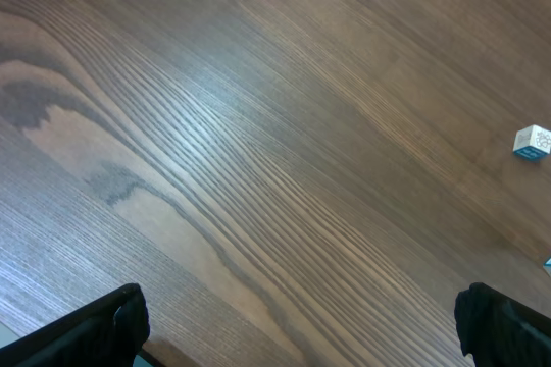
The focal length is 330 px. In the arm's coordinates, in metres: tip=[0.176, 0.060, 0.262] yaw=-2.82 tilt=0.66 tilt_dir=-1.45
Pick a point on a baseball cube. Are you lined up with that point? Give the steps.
Baseball cube: at (534, 139)
Spot straight below the gripper: (266, 260)
Offset right in the picture: about 0.330 m
Offset up in the picture: about 0.152 m
Picture right, in the arm's axes = (cos(yaw), sin(yaw)) = (cos(-2.82), sin(-2.82)) = (-0.949, -0.316)
Picture up, in the arm's axes = (-sin(yaw), cos(yaw)) = (0.316, -0.949)
Move = offset right * picture right + offset up * picture up = 0.330 * (-0.949, -0.316) + 0.152 * (0.316, -0.949) = (-0.265, -0.249) m
Target = tip + move = (0.176, 0.060) + (-0.265, -0.249) = (-0.089, -0.189) m
Distance to move = sqrt((-0.265)^2 + (-0.249)^2) = 0.364 m
Lined up (within 0.02 m)? 0.364 >= 0.02, so no
